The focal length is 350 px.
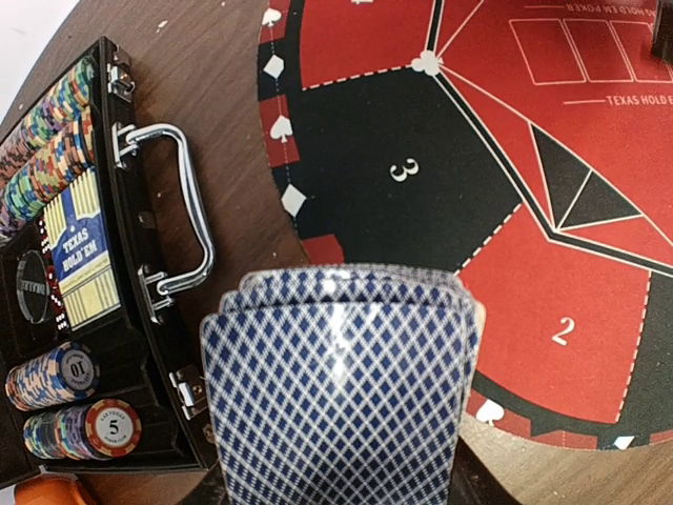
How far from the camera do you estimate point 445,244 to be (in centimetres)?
16.7

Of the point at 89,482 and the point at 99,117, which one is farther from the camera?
the point at 89,482

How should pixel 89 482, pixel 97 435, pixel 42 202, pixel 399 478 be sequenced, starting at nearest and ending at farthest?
pixel 399 478, pixel 97 435, pixel 42 202, pixel 89 482

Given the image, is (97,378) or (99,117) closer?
(99,117)

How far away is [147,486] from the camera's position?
8.20 inches

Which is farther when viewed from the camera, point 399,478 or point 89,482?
point 89,482

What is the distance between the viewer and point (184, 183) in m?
0.18

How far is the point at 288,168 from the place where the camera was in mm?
182

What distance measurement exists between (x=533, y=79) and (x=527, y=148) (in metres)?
0.04

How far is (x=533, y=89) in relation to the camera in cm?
15.7

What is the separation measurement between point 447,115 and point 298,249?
0.10m

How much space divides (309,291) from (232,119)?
164mm

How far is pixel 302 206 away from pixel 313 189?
0.01 metres

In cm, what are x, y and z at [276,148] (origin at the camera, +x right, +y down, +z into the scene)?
(-3.9, -6.2, 18.3)

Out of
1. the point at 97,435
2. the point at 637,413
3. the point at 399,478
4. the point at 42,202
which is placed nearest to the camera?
the point at 399,478

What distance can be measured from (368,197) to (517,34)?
132 millimetres

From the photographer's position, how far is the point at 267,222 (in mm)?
186

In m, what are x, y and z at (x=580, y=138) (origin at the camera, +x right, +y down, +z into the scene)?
(0.125, -0.066, 0.153)

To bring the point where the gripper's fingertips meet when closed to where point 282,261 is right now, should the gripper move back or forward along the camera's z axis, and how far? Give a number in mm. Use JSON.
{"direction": "forward", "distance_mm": 92}

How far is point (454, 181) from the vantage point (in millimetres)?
166

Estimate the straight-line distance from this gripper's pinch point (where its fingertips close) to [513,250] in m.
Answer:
0.12

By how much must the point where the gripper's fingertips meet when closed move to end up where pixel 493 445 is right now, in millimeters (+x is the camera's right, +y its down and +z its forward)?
(79, 47, 70)

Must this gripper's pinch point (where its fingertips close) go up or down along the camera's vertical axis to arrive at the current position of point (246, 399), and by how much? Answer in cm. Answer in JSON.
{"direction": "up", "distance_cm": 2.5}

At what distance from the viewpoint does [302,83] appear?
181 mm

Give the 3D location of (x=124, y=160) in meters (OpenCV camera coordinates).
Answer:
(-0.134, -0.061, 0.178)

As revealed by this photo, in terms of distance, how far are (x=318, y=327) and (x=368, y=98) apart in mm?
149

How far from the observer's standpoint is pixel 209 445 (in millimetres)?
169
